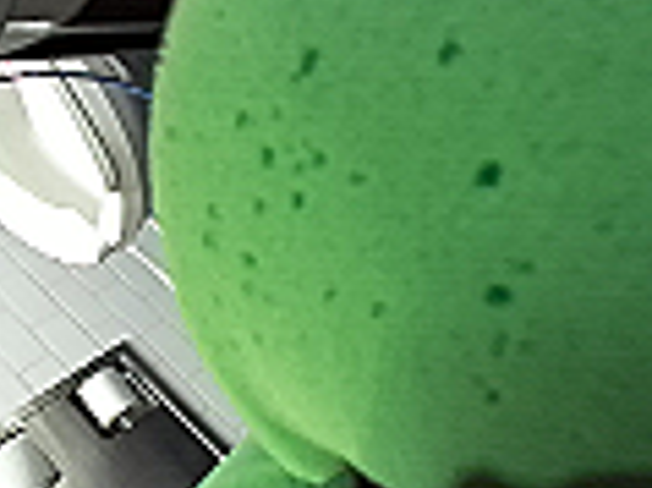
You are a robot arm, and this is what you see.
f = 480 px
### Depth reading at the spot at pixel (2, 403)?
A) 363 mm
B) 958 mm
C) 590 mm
B) 958 mm

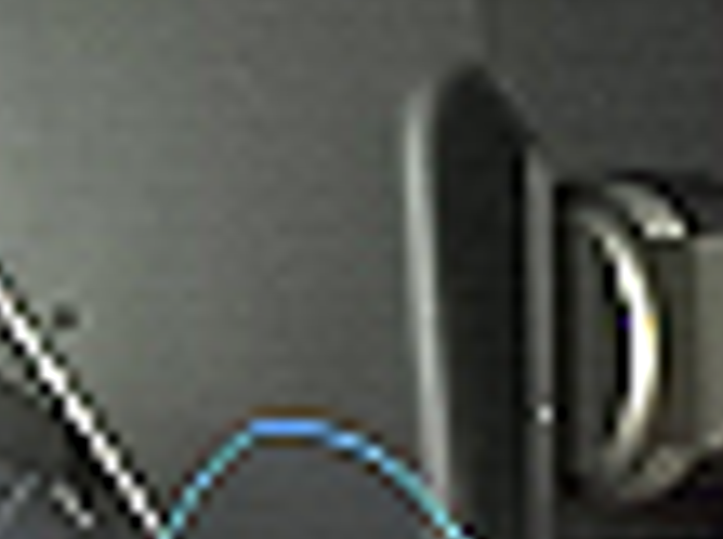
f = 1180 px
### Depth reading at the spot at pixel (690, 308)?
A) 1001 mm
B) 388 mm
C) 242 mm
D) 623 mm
B) 388 mm

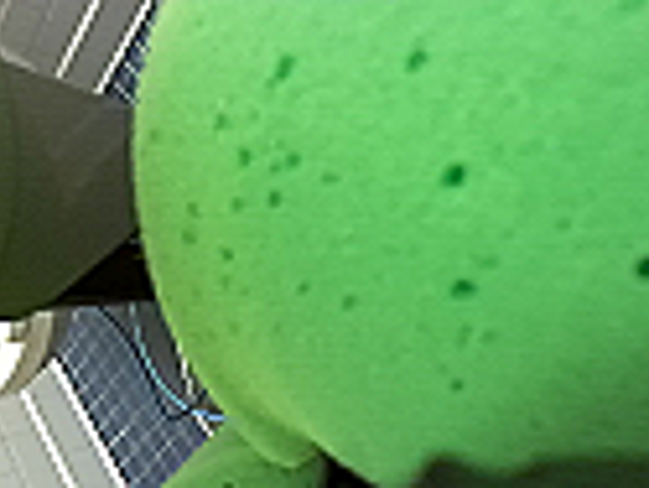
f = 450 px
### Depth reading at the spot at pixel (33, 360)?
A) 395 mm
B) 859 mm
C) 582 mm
C) 582 mm

